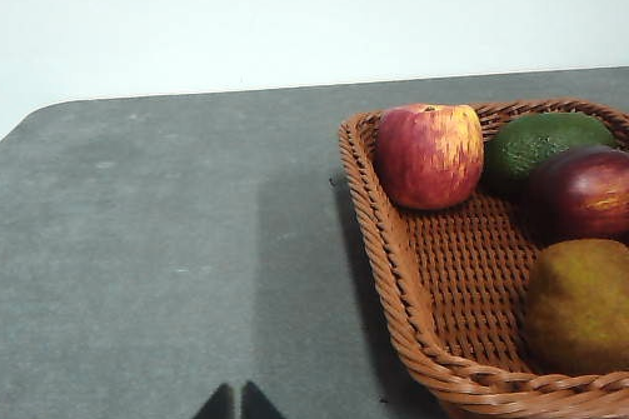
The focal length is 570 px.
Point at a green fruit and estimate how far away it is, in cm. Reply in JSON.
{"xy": [530, 138], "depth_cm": 37.4}
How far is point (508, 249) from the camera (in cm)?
35.1
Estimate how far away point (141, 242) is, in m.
0.413
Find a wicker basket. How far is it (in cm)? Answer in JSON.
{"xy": [452, 268], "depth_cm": 33.9}
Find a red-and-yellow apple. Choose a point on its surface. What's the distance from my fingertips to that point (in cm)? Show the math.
Where the fingertips would meet: at (242, 399), depth ≈ 12.3 cm
Red-and-yellow apple: at (430, 144), depth ≈ 35.9 cm
Ahead = object depth − fingertip depth = 35.9 − 12.3 = 23.6 cm
Right of the fingertips ≈ 12.0 cm
Down from the fingertips ≈ -10.5 cm
Total distance = √(ahead² + right² + down²) = √(23.6² + 12.0² + (-10.5)²) = 28.5 cm
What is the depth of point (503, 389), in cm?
19.7
